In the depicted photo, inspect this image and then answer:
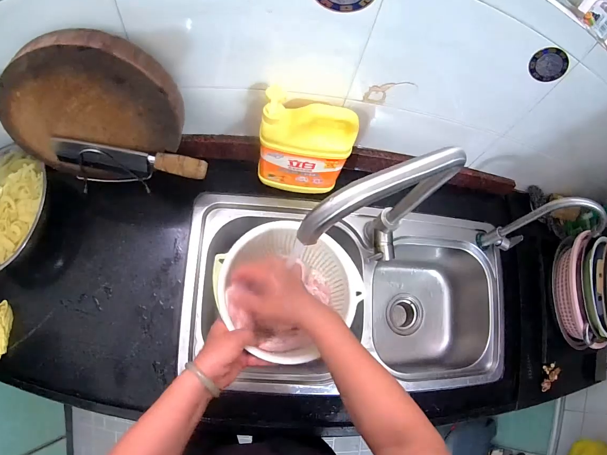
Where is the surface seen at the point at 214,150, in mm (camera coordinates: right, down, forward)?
(-172, -153, 610)

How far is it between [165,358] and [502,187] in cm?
84.4

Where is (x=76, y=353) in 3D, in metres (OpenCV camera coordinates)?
(-0.429, 0.235, 0.475)

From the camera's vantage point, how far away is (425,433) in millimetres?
299

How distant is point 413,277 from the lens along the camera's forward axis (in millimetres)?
817

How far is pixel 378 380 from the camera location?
0.343 m

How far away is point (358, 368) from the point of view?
1.156 feet

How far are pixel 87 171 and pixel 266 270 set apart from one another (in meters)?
0.419

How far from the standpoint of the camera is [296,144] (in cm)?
49.0

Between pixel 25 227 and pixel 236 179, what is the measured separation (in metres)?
0.471

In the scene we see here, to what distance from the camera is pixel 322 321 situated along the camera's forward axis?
38.0 cm

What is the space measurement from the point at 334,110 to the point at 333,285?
10.85 inches

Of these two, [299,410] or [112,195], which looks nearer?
[299,410]

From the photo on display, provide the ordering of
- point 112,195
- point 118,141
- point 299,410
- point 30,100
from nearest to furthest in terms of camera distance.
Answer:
1. point 30,100
2. point 118,141
3. point 299,410
4. point 112,195

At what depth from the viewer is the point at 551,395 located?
22.31 inches

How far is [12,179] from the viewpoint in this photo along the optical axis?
508mm

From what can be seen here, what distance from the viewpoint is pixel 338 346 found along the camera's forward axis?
36.5 centimetres

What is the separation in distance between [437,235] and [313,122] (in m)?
0.393

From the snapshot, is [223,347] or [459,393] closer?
[223,347]

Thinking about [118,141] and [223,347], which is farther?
[118,141]

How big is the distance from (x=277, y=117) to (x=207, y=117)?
0.526 feet

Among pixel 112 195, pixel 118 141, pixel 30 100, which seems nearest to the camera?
pixel 30 100

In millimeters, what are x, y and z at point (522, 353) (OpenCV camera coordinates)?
(524, 275, 592)
